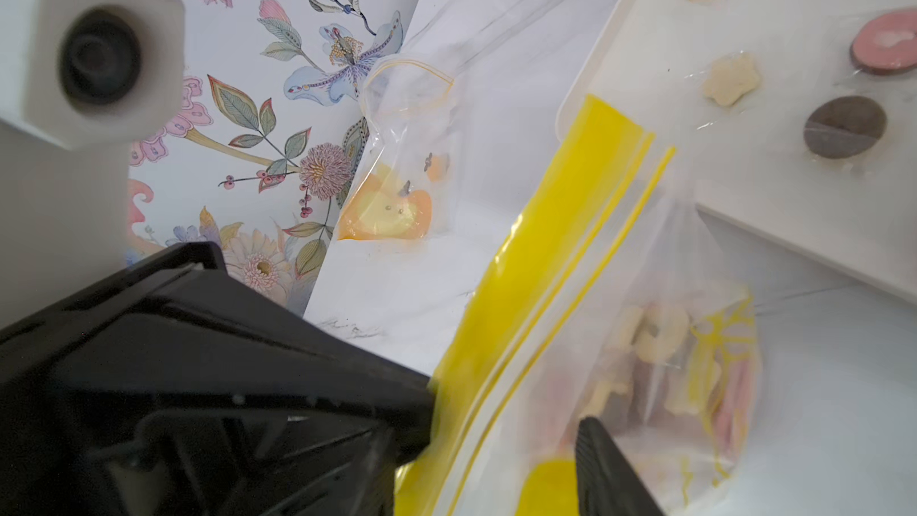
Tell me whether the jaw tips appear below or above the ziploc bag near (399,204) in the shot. below
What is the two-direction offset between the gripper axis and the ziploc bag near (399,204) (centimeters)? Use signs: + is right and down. [-9.4, 7.6]
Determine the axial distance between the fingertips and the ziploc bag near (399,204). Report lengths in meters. 0.338
